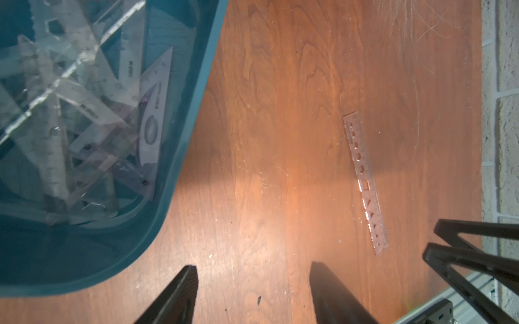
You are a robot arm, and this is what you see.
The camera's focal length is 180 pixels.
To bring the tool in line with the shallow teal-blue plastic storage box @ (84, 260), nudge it left.
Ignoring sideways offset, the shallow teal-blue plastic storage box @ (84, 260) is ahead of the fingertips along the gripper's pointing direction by 1.4 centimeters.
